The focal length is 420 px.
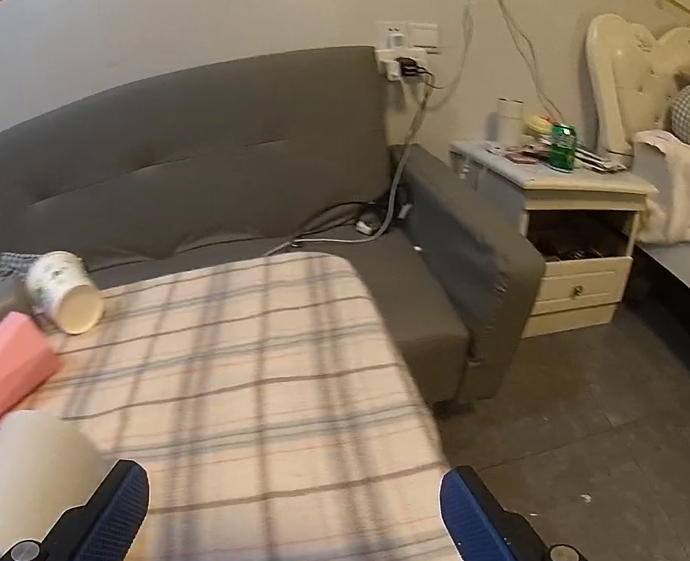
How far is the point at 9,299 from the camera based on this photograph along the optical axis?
32.5cm

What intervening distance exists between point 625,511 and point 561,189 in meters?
0.70

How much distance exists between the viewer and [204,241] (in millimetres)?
987

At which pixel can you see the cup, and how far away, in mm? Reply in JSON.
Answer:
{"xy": [38, 481], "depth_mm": 145}

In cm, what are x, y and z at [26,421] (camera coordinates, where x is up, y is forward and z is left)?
(-7.0, 17.0, 17.3)

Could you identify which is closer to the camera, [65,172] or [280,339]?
[280,339]

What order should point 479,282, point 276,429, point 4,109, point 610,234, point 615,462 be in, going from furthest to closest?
point 610,234 → point 4,109 → point 615,462 → point 479,282 → point 276,429

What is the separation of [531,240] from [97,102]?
47.45 inches

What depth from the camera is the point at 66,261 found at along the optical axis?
14.43 inches

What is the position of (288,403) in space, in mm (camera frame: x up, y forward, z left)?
(-82, 268, 37)

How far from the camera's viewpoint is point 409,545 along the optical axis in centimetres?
17.7

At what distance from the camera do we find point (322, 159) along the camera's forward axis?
97.6 centimetres

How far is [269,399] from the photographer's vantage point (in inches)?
10.70

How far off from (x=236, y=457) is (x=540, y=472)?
2.419 ft

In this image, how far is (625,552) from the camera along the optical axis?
1.767 ft

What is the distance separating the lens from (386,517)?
192 mm

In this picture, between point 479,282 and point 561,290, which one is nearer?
point 479,282

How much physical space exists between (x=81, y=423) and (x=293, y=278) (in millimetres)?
241
